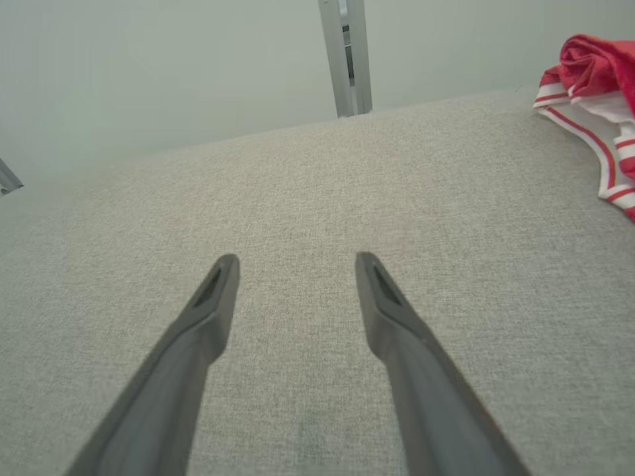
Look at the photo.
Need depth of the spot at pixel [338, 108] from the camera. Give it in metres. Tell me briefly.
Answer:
It's about 0.730 meters away.
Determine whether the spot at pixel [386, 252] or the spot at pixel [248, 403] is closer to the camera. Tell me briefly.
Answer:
The spot at pixel [248, 403], by the look of it.
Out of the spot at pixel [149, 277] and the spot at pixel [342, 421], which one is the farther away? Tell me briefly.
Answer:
The spot at pixel [149, 277], it's more distant.
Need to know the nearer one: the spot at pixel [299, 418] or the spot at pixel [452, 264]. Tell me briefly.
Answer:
The spot at pixel [299, 418] is the nearer one.
